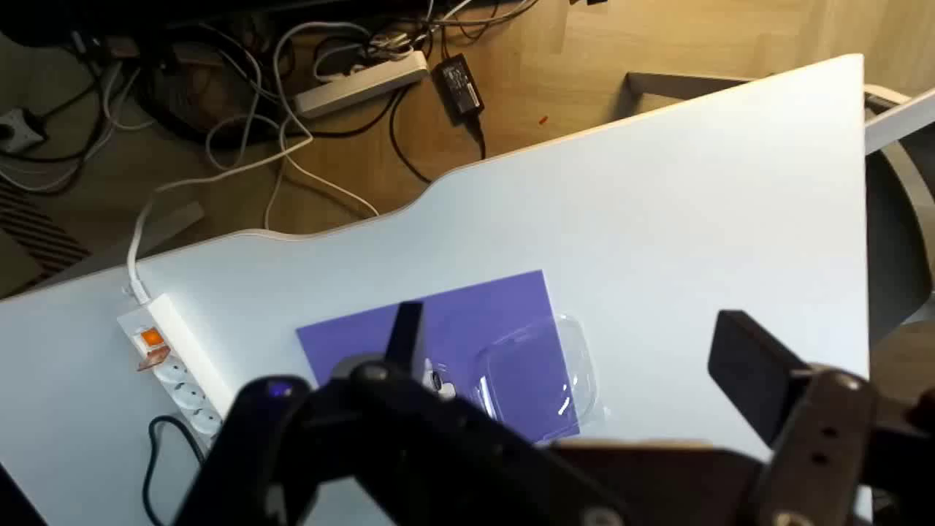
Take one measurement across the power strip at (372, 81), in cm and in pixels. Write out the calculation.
Physical size ≈ 32.2 cm
Edges: (295, 110), (426, 62)
Apparent size = √((426 - 295)² + (110 - 62)²) = 140 px
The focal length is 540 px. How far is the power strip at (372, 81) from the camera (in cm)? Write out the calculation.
Depth = focal length × physical size / apparent size = 540 × 32.2 / 140 = 124.2 cm
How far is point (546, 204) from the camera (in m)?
0.640
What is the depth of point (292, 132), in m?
1.318
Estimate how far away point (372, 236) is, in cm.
65.0
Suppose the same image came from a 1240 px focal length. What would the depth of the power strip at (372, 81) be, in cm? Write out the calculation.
Depth = focal length × physical size / apparent size = 1240 × 32.2 / 140 = 285.2 cm
